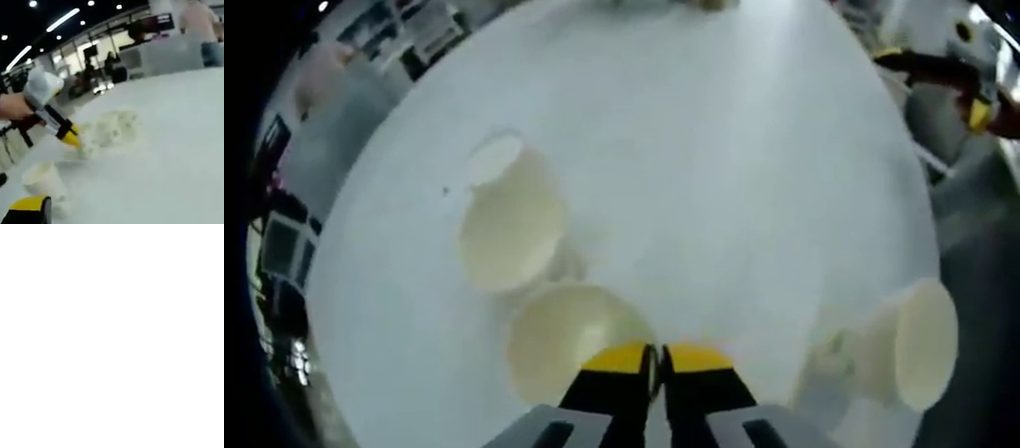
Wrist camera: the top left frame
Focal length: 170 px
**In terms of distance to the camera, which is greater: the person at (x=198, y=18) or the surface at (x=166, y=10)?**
the surface at (x=166, y=10)

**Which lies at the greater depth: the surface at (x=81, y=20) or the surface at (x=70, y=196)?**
the surface at (x=81, y=20)

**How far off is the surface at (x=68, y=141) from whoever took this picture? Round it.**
~0.4m

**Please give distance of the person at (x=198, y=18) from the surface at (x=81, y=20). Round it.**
~4.8m

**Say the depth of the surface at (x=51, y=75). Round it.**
~0.4m

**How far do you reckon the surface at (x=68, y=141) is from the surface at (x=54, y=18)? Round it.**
~5.2m

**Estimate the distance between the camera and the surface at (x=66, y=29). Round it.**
~5.7m

